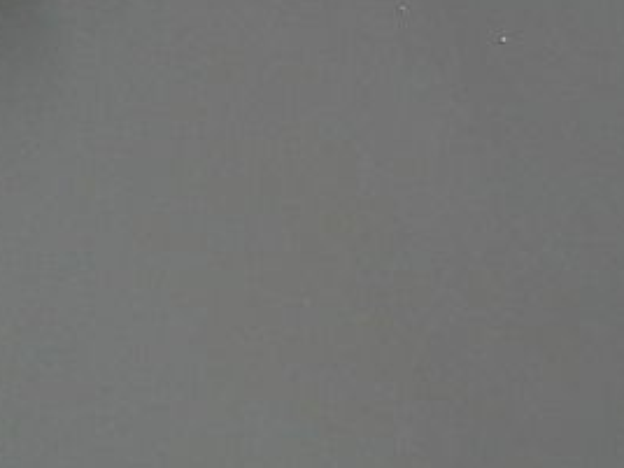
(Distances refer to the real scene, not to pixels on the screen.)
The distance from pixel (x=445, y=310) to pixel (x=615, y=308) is 6.6 centimeters.
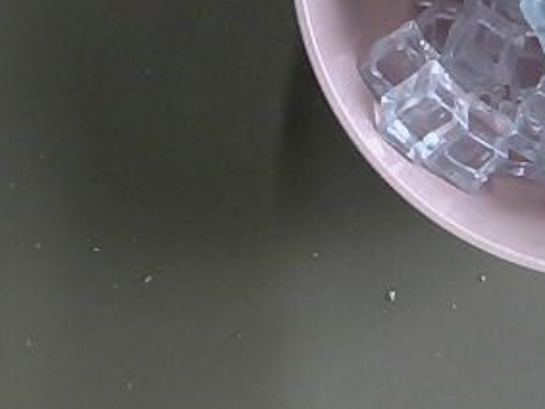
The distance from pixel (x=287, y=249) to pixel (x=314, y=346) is 4.0 centimeters.
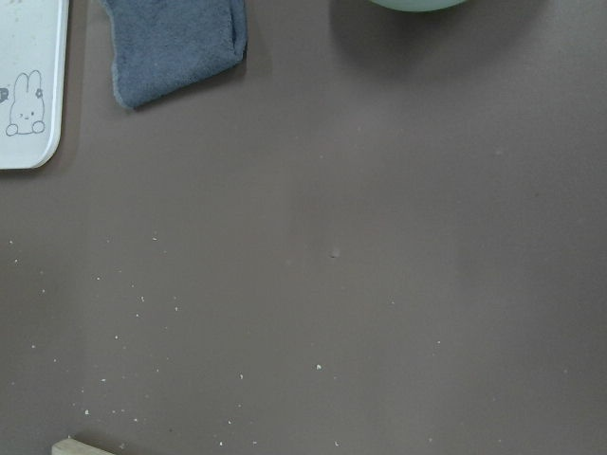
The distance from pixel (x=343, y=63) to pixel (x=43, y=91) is 31.1 centimeters.
